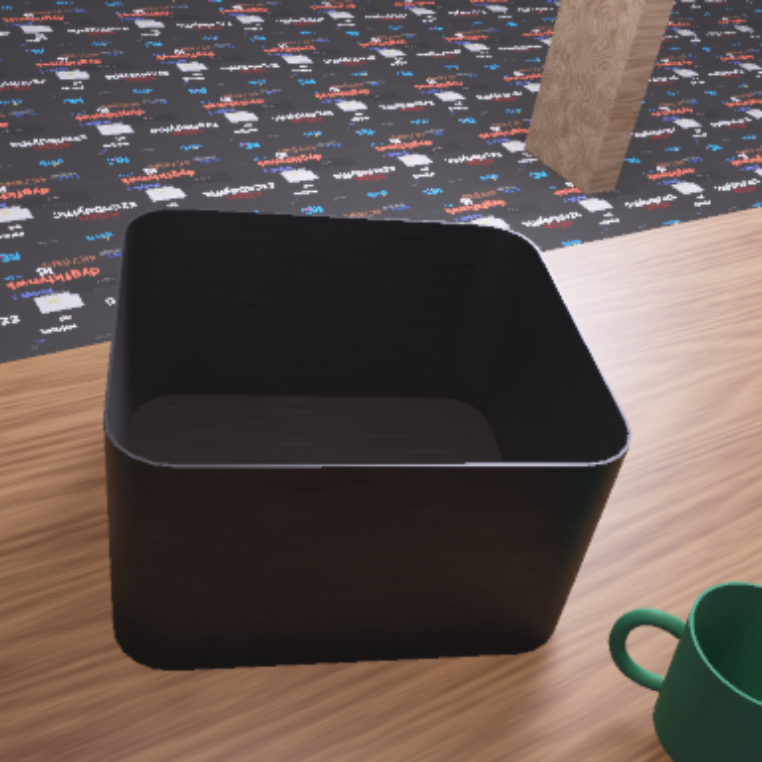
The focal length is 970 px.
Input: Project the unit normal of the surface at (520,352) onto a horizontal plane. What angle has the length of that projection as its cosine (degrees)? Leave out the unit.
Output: 0
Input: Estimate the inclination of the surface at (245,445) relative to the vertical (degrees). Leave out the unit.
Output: 90
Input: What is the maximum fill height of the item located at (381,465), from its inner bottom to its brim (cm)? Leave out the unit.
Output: 16
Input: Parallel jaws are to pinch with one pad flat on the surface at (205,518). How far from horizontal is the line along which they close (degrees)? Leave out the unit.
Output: 0
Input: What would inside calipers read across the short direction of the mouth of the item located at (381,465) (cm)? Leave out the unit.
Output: 24
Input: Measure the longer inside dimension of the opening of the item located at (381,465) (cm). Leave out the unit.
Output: 28
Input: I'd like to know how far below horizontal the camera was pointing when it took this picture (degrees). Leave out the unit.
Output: 38
